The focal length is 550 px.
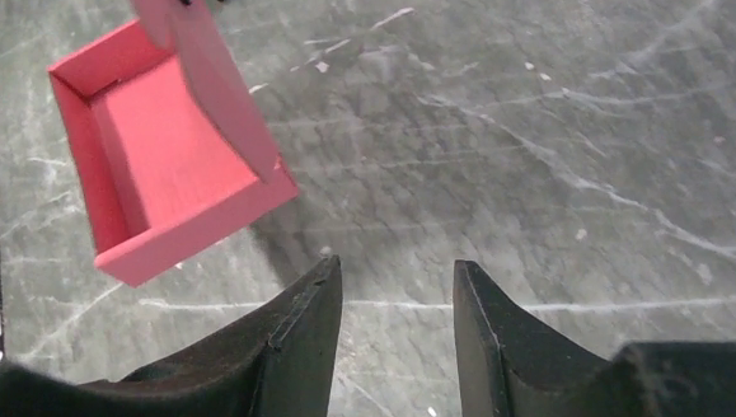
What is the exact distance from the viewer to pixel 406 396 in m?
0.26

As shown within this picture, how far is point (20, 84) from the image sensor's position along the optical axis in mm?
434

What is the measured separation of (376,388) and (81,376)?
0.609 feet

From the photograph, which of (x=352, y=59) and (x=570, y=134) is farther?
(x=352, y=59)

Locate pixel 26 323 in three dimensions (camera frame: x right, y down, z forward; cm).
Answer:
(-21.4, 7.2, 36.6)

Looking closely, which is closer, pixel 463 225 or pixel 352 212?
pixel 463 225

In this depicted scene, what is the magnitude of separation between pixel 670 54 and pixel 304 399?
24.7 cm

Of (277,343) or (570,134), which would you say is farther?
(570,134)

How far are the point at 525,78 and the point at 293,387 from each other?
230 mm

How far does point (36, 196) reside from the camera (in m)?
0.40

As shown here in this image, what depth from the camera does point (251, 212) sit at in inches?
9.39

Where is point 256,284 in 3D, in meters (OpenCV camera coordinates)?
(-0.061, 0.041, 0.310)

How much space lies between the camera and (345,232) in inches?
11.73

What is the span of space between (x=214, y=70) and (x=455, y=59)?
0.472ft

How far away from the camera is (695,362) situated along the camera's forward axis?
0.03m

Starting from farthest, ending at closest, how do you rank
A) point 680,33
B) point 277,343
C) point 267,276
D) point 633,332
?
point 267,276 > point 680,33 > point 633,332 > point 277,343

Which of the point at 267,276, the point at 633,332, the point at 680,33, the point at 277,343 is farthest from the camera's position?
the point at 267,276

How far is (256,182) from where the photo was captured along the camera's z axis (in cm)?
22.6

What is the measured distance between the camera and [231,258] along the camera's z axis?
0.32 metres

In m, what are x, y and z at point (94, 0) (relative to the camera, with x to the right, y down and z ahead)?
(-0.203, -0.155, 0.429)

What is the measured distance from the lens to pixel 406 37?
1.037 ft

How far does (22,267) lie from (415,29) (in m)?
0.30

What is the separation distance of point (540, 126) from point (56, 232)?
1.029ft
